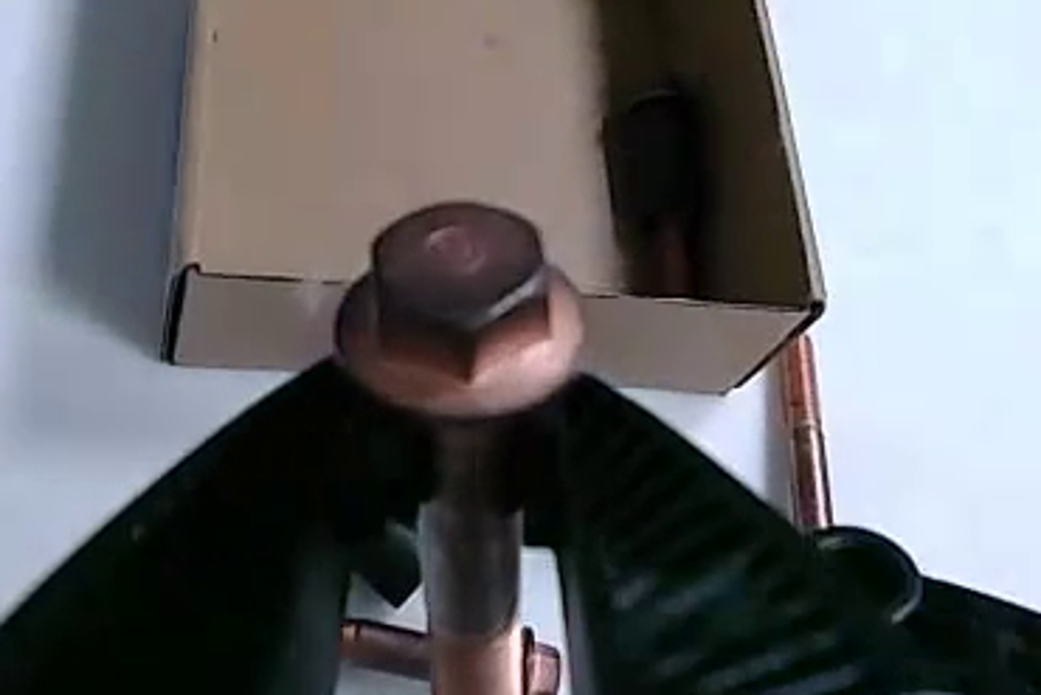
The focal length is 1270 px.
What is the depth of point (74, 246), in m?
0.315
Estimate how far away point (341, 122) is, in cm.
35.6
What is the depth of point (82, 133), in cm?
33.2
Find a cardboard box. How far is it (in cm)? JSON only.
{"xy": [384, 66], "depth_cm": 37.0}
